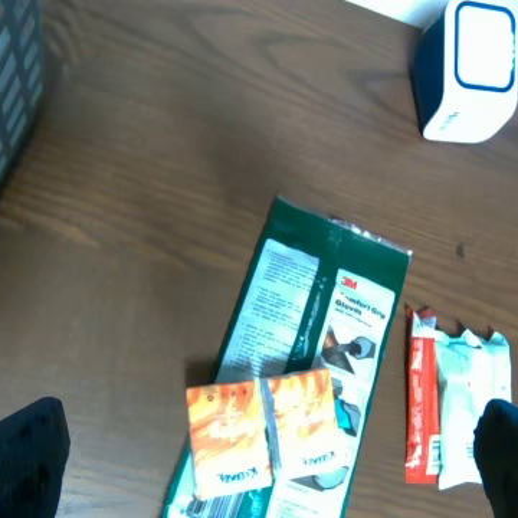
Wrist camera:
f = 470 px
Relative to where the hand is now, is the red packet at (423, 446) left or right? right
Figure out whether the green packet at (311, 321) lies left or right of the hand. right
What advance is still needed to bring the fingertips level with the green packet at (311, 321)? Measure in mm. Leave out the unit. 267
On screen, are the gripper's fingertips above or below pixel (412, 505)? above
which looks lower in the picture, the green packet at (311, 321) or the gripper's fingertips the gripper's fingertips
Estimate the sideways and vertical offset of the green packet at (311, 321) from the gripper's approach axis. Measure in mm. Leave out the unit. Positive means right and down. 36, 152
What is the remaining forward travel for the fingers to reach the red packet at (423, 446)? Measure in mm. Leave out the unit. 215
